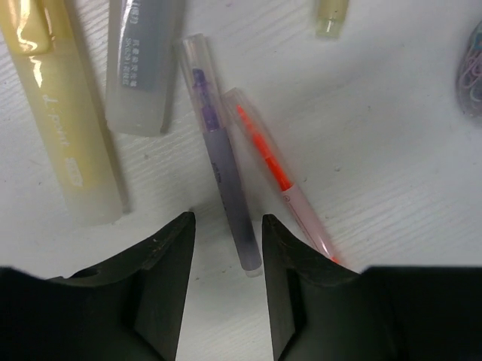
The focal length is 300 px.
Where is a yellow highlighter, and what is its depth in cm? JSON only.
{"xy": [35, 25], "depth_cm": 10.1}
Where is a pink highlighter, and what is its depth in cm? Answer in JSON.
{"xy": [238, 107], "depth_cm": 13.0}
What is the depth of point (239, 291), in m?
0.17
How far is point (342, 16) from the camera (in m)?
0.12
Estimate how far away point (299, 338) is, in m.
0.07
